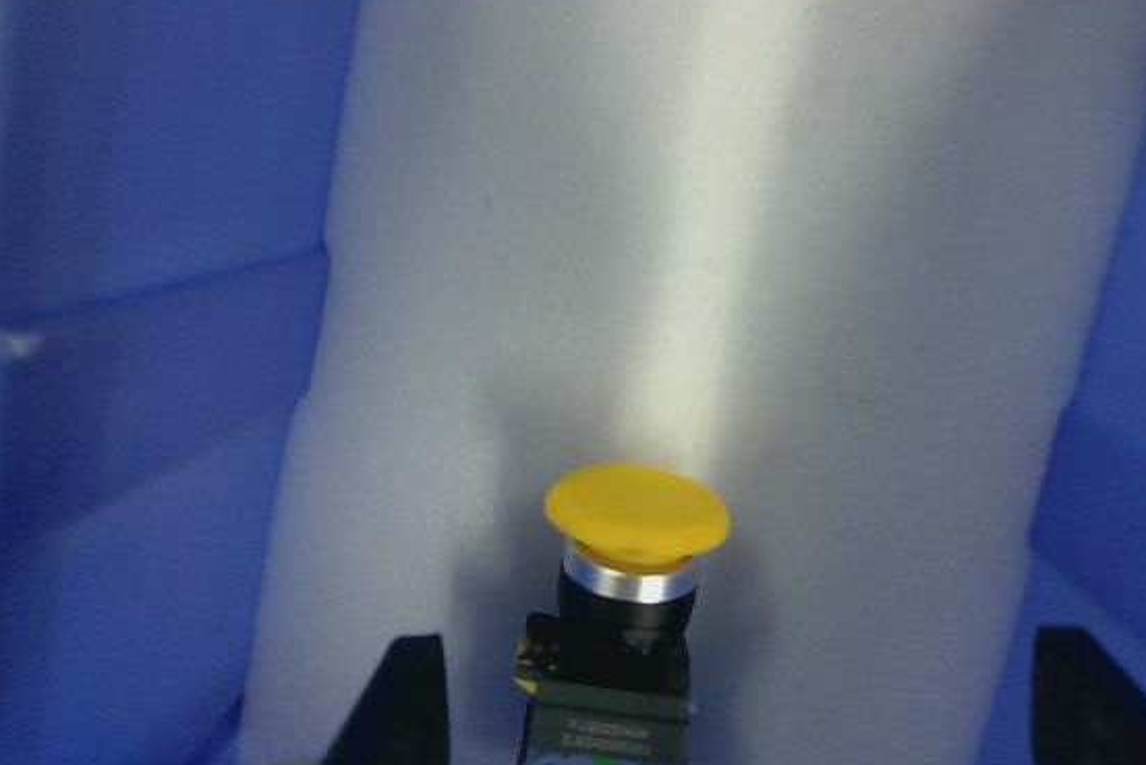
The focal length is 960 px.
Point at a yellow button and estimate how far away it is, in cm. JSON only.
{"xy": [643, 519], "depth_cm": 19.9}
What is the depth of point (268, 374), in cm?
19.1
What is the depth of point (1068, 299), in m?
0.22
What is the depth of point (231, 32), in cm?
15.2
